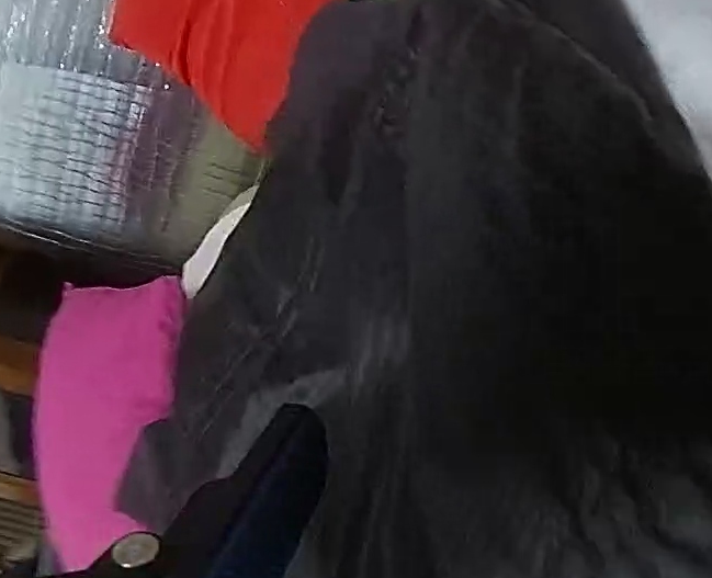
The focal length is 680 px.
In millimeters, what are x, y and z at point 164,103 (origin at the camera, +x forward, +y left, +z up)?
(919, 286, 253)

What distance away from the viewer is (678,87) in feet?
0.479

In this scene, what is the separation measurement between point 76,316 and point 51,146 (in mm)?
422

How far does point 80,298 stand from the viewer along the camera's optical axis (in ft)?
2.205

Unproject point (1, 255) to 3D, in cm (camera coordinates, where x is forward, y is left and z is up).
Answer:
(104.3, 61.7, 4.1)

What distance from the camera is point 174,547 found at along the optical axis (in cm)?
8.7

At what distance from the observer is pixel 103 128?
929 mm

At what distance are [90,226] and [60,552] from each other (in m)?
0.533

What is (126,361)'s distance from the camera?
20.03 inches

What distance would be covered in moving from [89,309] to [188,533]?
568 millimetres

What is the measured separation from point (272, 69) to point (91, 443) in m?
0.387

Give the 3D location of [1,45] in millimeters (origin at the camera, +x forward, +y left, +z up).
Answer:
(813, 522, 312)

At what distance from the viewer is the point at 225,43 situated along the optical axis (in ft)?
2.230

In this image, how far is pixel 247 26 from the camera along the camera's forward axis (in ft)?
2.127

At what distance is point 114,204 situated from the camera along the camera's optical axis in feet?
3.341

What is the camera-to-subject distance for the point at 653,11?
16.0 cm

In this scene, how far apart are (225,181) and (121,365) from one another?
1.836ft
